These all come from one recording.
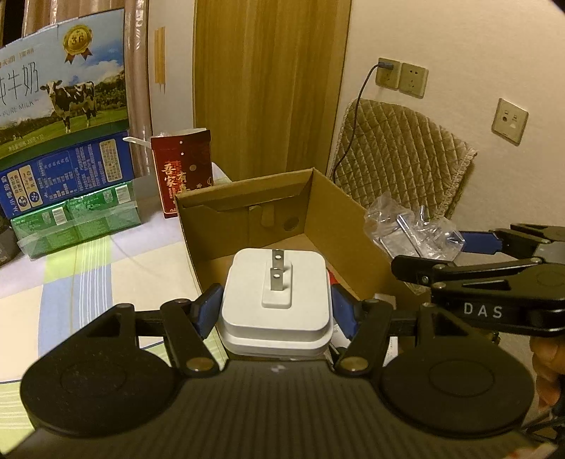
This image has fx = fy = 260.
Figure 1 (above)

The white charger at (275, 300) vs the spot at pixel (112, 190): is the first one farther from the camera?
Nope
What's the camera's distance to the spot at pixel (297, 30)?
58.3cm
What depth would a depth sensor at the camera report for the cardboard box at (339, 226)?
36.6cm
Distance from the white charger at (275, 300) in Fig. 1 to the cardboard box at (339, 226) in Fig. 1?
26.1cm
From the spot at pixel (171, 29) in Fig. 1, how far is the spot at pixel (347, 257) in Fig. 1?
79.9cm
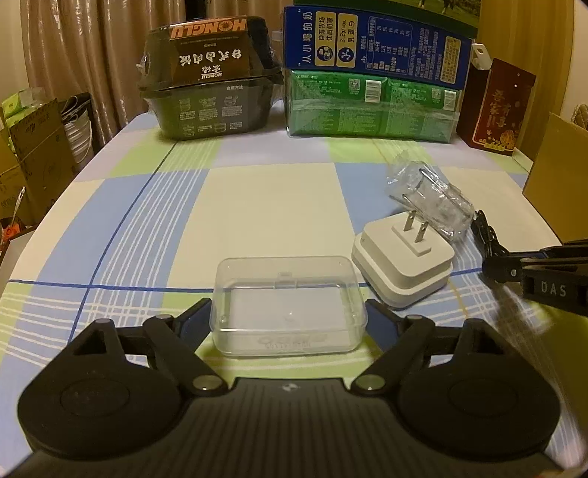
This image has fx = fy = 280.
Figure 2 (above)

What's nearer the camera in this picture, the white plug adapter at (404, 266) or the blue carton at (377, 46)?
The white plug adapter
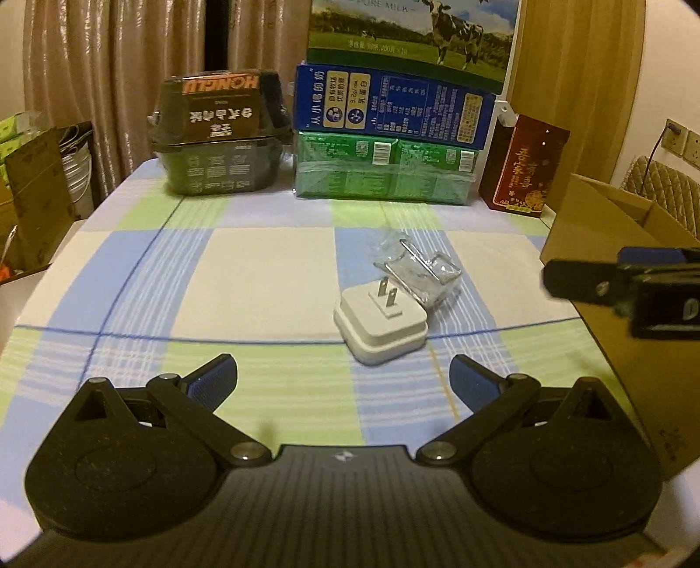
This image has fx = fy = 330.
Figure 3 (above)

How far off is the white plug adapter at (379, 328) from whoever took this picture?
23.1cm
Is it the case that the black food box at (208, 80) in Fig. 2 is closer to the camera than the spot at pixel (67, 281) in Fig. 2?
Nope
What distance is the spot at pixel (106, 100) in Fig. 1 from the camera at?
29.5cm
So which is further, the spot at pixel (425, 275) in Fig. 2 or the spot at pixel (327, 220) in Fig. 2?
The spot at pixel (327, 220) in Fig. 2
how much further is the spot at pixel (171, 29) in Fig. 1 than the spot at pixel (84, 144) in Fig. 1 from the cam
27.5cm
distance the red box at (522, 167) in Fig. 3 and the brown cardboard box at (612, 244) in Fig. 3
22.4cm
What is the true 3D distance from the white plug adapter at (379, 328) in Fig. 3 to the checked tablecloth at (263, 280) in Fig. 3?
12.8cm
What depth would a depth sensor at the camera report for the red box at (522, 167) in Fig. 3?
42.5cm
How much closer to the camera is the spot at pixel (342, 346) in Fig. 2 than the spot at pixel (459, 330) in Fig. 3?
13.2cm
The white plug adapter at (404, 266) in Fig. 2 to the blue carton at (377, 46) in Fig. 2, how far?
29.5cm
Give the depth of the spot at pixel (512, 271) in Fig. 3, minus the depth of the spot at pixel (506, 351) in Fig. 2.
28.9cm
